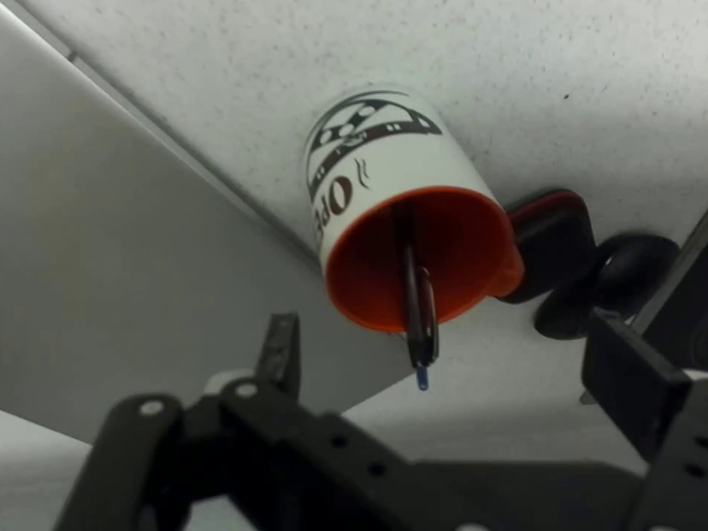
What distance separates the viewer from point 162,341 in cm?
35.1

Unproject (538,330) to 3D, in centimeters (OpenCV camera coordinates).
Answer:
(14.2, 5.0, 42.2)

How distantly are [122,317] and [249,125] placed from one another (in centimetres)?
14.6

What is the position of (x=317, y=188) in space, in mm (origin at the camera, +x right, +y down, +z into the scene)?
(-17, -36, 250)

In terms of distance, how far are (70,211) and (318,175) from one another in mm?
131

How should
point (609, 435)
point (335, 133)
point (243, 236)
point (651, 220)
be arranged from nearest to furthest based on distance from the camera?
1. point (335, 133)
2. point (243, 236)
3. point (651, 220)
4. point (609, 435)

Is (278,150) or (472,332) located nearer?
(278,150)

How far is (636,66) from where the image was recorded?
0.300 m

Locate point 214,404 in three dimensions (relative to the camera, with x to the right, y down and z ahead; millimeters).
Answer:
(-30, 30, 115)

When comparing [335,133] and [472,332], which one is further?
[472,332]

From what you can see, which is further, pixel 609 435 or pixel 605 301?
pixel 609 435

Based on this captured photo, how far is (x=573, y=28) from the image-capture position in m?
0.279

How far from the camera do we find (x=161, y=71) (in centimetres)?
25.6

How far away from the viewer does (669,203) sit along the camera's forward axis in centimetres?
37.5

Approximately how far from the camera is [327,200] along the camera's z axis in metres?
0.234

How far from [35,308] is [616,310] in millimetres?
386

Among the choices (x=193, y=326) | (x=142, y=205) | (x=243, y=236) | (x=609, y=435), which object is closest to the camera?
(x=142, y=205)

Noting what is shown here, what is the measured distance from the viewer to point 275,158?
29.8 cm

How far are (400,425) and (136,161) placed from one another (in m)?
0.338

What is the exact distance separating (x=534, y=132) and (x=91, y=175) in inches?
9.53

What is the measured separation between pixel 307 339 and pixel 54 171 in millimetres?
190

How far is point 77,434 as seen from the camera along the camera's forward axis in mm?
399

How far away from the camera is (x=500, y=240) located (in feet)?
0.775
